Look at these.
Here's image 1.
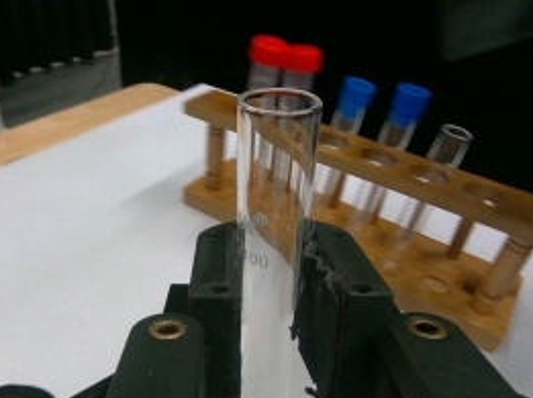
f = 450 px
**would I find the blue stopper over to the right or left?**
right

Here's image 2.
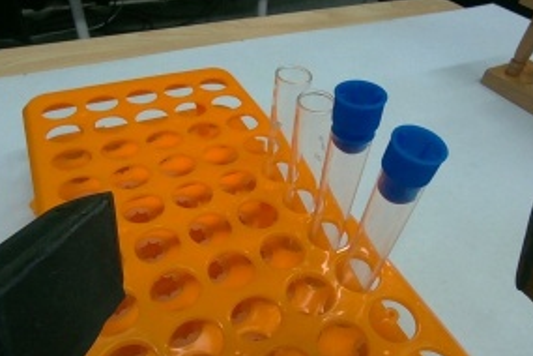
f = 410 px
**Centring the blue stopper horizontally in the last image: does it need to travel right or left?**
left

